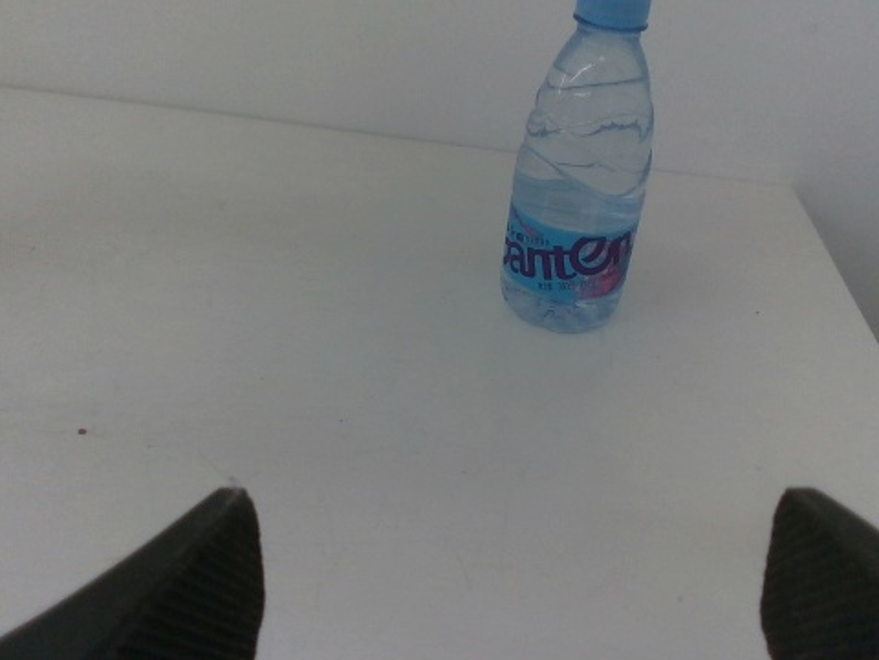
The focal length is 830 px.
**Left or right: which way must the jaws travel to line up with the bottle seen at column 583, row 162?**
right

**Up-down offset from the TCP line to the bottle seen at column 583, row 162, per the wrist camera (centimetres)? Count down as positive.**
-1.4

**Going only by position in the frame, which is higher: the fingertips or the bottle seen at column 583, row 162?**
the bottle seen at column 583, row 162

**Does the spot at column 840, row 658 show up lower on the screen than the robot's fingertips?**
yes

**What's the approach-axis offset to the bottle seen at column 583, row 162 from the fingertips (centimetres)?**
28.9

